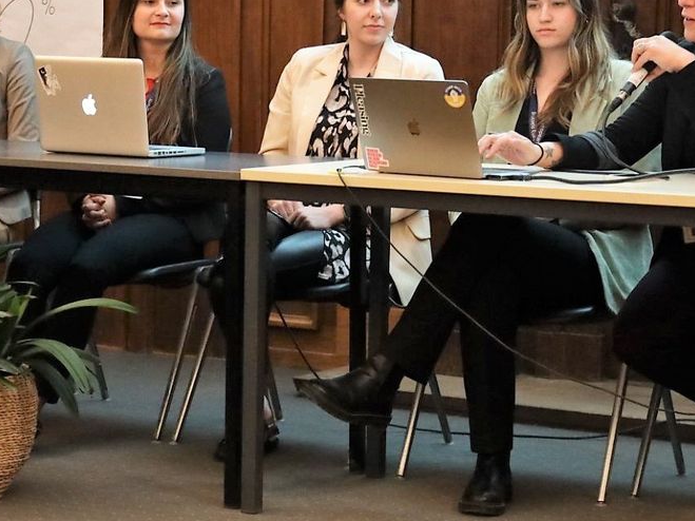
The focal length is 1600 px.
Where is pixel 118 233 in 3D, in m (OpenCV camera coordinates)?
(-0.58, -0.07, 4.02)

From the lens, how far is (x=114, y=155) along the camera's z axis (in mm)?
3629

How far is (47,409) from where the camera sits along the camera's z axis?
14.5ft

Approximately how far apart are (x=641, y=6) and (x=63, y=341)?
6.31 ft

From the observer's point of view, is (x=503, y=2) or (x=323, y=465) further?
(x=503, y=2)

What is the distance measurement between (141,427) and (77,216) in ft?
1.92

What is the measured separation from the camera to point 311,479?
373 cm

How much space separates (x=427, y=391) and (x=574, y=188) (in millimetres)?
1430

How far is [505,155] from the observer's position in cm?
348

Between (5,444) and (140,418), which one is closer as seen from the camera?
(5,444)

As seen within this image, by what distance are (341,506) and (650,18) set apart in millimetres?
1904

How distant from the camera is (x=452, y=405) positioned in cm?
453

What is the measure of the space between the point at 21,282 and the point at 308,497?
0.87 m

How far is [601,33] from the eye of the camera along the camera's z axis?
388 cm

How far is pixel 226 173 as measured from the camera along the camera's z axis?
10.9ft

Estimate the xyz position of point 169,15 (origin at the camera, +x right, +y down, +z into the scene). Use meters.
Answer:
(-0.47, -0.65, 4.23)

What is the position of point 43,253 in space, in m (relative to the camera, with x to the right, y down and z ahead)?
(-0.78, -0.02, 4.06)

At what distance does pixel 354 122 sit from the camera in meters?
4.15

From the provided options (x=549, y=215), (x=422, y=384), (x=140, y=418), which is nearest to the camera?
(x=549, y=215)

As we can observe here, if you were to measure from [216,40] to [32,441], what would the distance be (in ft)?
6.64

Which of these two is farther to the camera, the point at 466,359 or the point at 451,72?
the point at 451,72

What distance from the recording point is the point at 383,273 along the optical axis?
149 inches

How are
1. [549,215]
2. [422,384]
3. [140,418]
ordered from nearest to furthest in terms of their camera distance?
[549,215], [422,384], [140,418]
